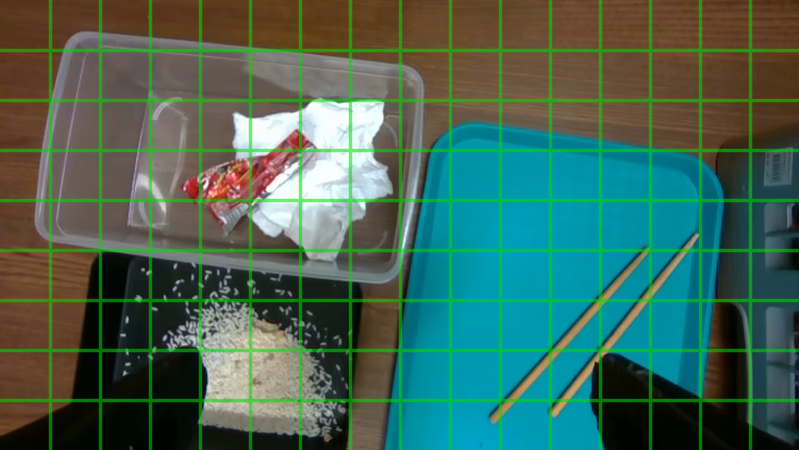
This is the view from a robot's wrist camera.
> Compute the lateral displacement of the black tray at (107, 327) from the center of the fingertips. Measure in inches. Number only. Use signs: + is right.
-11.9
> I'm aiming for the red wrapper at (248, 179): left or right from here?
left
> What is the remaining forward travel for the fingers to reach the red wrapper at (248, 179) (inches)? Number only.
12.3
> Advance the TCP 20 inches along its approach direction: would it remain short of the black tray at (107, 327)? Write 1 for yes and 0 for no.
0
